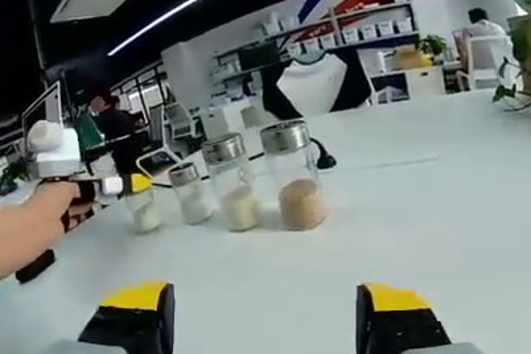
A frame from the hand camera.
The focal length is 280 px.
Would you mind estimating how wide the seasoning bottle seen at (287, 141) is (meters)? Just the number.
0.048
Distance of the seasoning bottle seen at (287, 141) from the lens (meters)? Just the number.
0.305
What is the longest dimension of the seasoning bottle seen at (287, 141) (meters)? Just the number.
0.130
